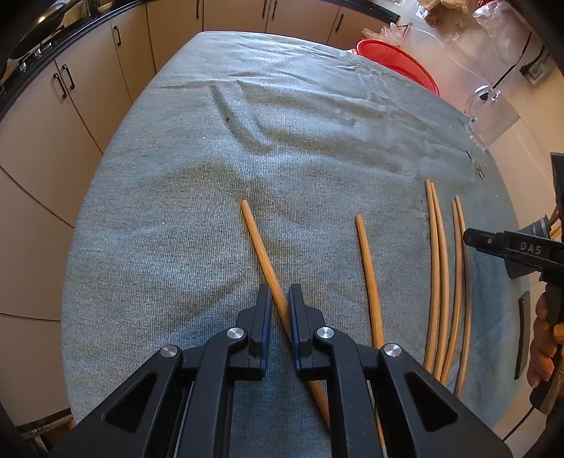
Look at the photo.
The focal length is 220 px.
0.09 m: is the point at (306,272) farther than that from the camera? yes
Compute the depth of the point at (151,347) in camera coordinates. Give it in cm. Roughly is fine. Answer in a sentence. Along the camera's viewing axis, the point at (151,347) is 10 cm out.
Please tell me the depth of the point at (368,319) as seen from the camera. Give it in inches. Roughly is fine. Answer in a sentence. The point at (368,319) appears at a camera distance of 5 in.
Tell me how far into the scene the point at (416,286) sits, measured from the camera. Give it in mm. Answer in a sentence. The camera sees the point at (416,286) at a depth of 150 mm.
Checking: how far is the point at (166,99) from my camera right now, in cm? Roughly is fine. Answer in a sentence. The point at (166,99) has a depth from the camera of 17 cm.
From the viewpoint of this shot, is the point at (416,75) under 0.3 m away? no
